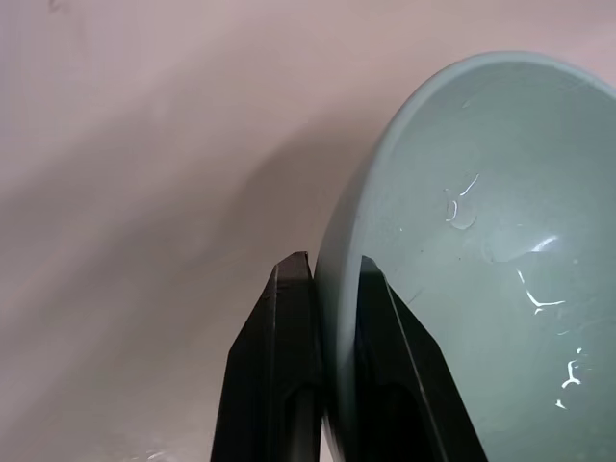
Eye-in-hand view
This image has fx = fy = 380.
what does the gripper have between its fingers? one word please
bowl
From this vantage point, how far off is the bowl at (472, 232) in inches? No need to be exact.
5 inches
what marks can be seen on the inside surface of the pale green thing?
shiny wet droplets
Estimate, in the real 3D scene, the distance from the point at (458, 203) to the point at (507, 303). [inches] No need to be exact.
2 inches
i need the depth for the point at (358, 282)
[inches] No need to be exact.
3 inches
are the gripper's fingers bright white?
no, they're black
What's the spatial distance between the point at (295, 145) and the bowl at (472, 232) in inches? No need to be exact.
3 inches
